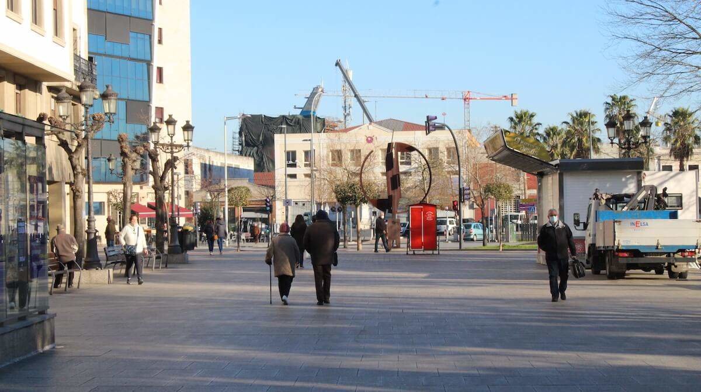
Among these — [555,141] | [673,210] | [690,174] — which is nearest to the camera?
[673,210]

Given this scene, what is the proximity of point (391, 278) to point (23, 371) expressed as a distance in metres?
14.7

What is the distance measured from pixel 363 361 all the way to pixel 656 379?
304 centimetres

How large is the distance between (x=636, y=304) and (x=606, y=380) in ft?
24.7

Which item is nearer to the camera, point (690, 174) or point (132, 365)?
point (132, 365)

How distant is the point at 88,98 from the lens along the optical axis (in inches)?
859

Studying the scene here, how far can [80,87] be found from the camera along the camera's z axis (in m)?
21.8

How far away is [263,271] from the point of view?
26641 mm

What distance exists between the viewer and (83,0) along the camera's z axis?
37812 millimetres

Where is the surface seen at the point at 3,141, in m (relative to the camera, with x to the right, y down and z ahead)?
(-3.93, -0.62, 9.83)

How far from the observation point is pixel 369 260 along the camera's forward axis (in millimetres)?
33406

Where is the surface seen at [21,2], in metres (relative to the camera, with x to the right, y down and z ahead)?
(-9.84, -5.77, 25.94)

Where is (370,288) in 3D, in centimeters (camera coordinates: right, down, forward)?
(46, 209, 1970)

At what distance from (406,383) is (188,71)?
218 feet

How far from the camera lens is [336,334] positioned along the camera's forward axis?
11719 mm

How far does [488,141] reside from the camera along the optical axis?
99.5 ft

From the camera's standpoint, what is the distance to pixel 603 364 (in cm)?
906

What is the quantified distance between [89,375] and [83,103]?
14274mm

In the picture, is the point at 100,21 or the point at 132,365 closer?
the point at 132,365

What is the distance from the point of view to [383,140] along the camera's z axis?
244ft

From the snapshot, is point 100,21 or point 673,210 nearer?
point 673,210

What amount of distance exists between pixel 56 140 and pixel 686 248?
2275cm

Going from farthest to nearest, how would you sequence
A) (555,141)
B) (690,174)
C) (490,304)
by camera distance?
(555,141) > (690,174) > (490,304)
